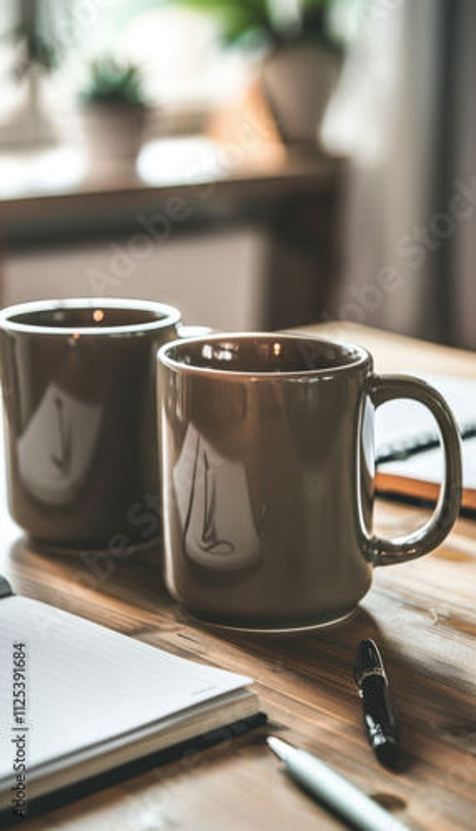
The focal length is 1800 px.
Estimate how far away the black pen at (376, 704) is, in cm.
69.4
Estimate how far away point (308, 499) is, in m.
0.749
